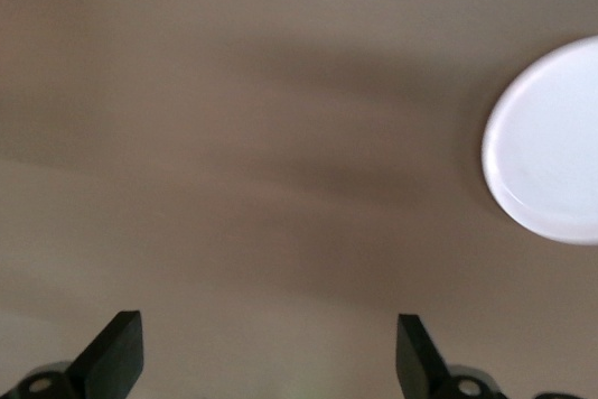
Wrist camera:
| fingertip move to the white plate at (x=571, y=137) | right: 253 mm, up: 60 mm and forward: 225 mm |
